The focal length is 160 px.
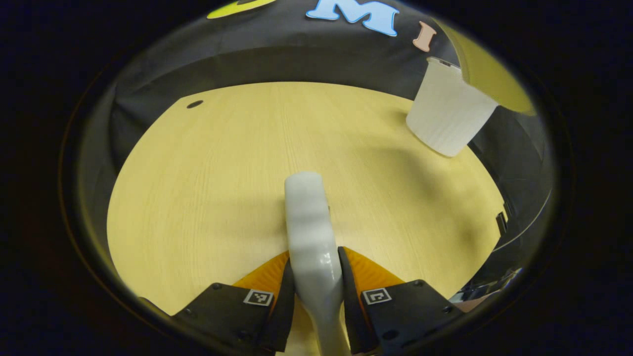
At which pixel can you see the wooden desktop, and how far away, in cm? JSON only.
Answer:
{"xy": [222, 163], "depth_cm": 20.1}

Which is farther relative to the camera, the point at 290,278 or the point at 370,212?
the point at 370,212

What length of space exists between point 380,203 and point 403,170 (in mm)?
99

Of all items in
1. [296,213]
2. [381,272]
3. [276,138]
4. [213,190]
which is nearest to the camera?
[381,272]

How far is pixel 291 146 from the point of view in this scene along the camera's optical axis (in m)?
0.237

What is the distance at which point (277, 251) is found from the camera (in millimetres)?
147

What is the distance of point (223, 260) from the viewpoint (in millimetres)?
130

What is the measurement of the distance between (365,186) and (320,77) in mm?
473

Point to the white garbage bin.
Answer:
[447,121]

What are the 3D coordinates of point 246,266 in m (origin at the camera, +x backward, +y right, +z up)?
(-0.131, -0.073, -0.101)

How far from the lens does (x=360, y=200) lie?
0.650 feet

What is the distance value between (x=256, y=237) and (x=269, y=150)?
0.142 meters

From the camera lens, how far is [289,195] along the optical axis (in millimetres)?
139

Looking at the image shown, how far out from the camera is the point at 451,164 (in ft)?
0.939

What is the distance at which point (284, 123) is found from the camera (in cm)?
27.3

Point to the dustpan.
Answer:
(487, 79)

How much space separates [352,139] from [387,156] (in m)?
0.072

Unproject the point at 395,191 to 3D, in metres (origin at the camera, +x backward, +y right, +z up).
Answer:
(-0.215, 0.118, -0.017)

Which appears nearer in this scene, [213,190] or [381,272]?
[381,272]

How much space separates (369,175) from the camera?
225 mm
